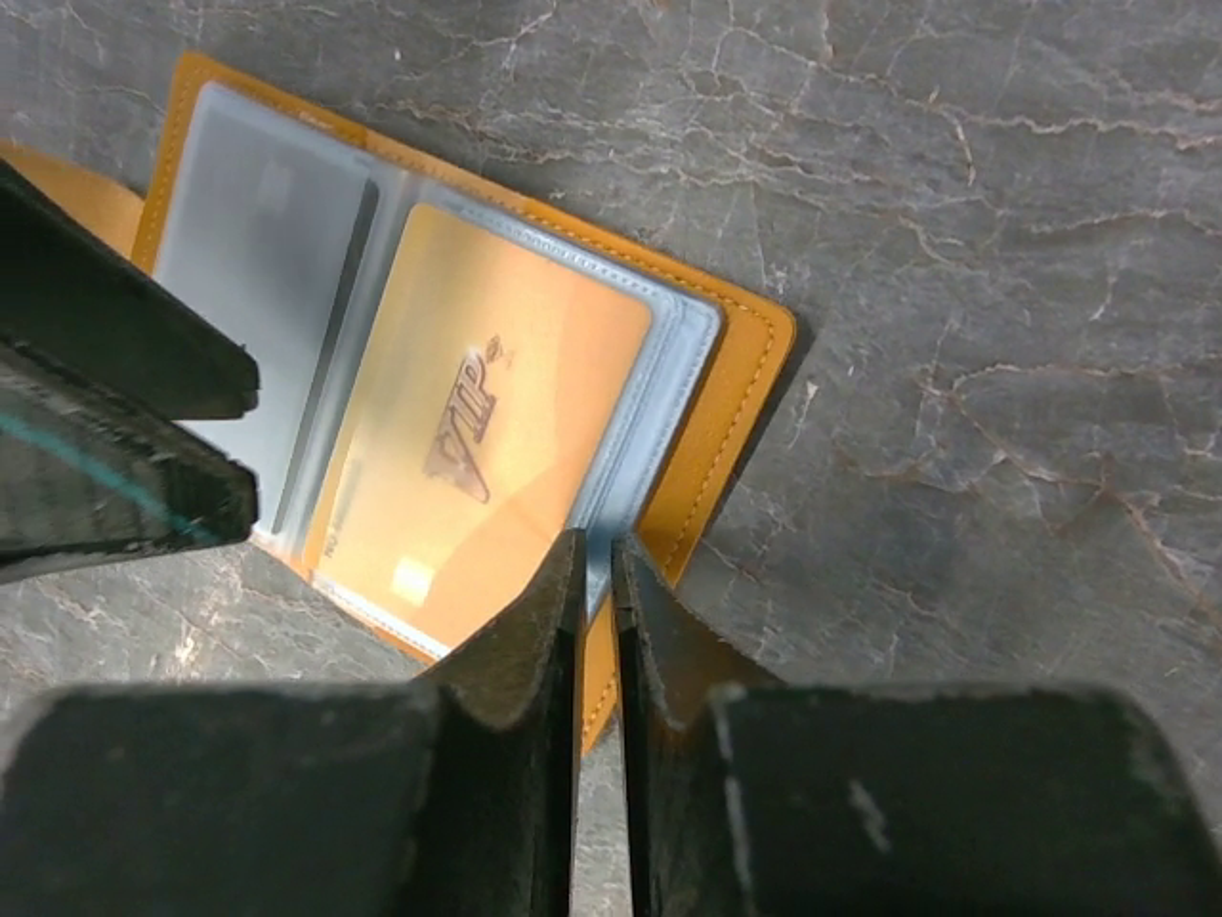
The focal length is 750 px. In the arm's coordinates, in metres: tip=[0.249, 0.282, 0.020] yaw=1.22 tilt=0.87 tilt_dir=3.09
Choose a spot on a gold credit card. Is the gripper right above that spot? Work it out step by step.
Gold credit card: at (478, 440)
Going straight down, the gripper lands at: (606, 544)
Offset right in the image ≈ -0.028 m
Offset up in the image ≈ 0.022 m
Image right, in the arm's axes = (cos(yaw), sin(yaw)) = (cos(1.22), sin(1.22)) = (0.344, 0.939)
Image up, in the arm's axes = (-sin(yaw), cos(yaw)) = (-0.939, 0.344)
Move = offset right * image right + offset up * image up = -0.028 * (0.344, 0.939) + 0.022 * (-0.939, 0.344) = (-0.030, -0.019) m
Target = tip + move = (0.249, 0.282) + (-0.030, -0.019) = (0.219, 0.263) m
Distance to move = sqrt((-0.030)^2 + (-0.019)^2) = 0.036 m
Lined up (within 0.02 m)? 0.036 >= 0.02, so no
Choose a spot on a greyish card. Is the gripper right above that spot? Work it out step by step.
Greyish card: at (258, 211)
Going straight down, the gripper lands at: (606, 544)
Offset right in the image ≈ -0.084 m
Offset up in the image ≈ 0.075 m
Image right, in the arm's axes = (cos(yaw), sin(yaw)) = (cos(1.22), sin(1.22)) = (0.344, 0.939)
Image up, in the arm's axes = (-sin(yaw), cos(yaw)) = (-0.939, 0.344)
Move = offset right * image right + offset up * image up = -0.084 * (0.344, 0.939) + 0.075 * (-0.939, 0.344) = (-0.099, -0.053) m
Target = tip + move = (0.249, 0.282) + (-0.099, -0.053) = (0.150, 0.229) m
Distance to move = sqrt((-0.099)^2 + (-0.053)^2) = 0.112 m
Lined up (within 0.02 m)? 0.112 >= 0.02, so no
